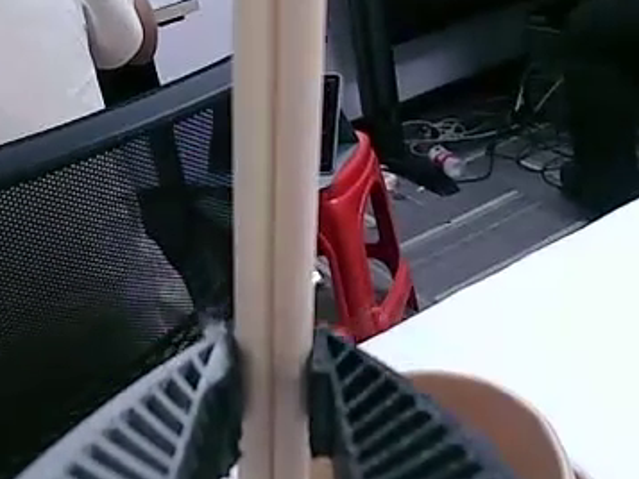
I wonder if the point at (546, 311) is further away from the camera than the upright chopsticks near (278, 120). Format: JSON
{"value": true}
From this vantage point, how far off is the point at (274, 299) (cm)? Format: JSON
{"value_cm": 12}
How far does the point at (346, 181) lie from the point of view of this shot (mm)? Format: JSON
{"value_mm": 1089}
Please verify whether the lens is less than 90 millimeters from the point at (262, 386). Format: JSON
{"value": false}
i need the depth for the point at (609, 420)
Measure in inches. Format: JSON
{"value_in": 17}
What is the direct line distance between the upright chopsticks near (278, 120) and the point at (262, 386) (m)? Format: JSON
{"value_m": 0.04}
